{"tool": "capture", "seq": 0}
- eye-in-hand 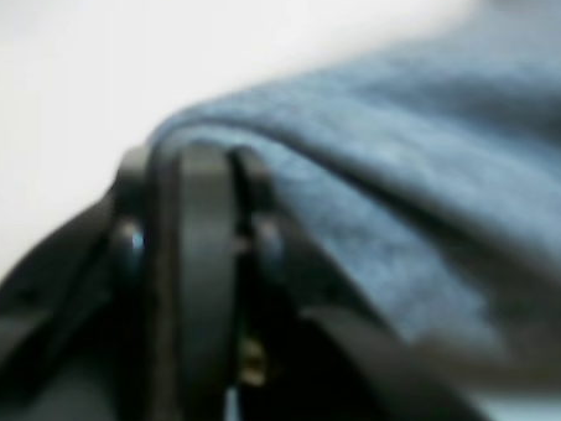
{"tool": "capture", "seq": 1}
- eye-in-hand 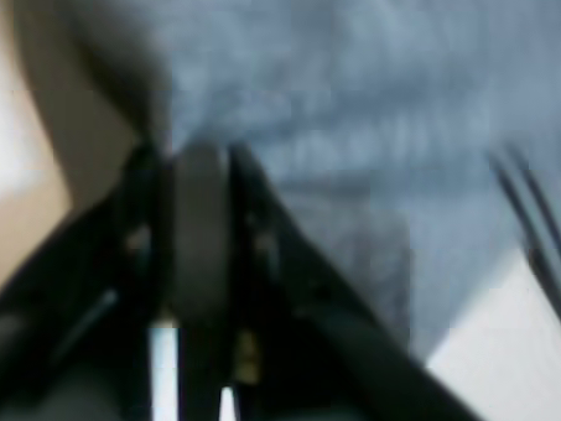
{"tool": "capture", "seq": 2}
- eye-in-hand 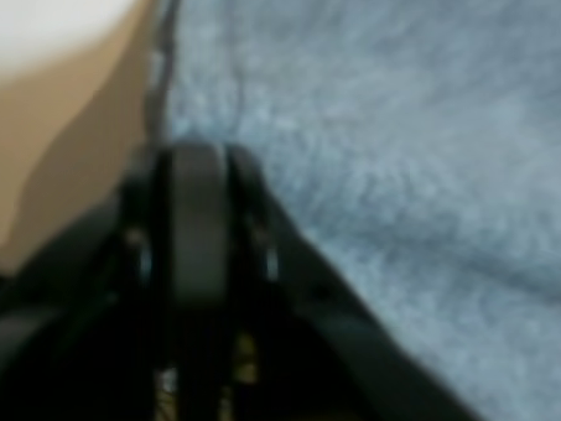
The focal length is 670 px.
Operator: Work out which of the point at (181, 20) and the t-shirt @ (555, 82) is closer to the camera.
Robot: The point at (181, 20).
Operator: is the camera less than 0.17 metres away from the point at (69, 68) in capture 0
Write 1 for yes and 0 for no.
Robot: 0
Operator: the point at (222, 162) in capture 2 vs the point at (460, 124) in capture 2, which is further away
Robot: The point at (460, 124) in capture 2.
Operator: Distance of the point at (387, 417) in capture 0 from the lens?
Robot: 0.067 metres.
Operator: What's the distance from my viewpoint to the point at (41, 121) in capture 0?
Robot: 0.300 metres.
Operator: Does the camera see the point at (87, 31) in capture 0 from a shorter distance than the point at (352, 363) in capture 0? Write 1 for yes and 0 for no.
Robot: 0
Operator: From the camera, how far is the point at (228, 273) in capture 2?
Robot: 0.097 metres.
